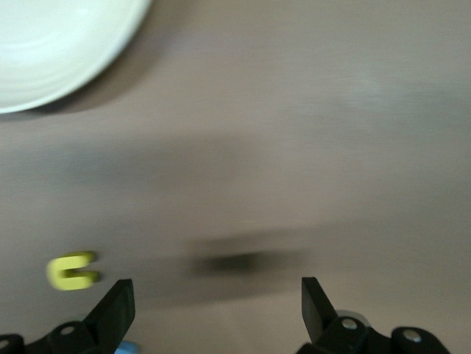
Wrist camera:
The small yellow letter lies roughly 11 cm from the fingertips.
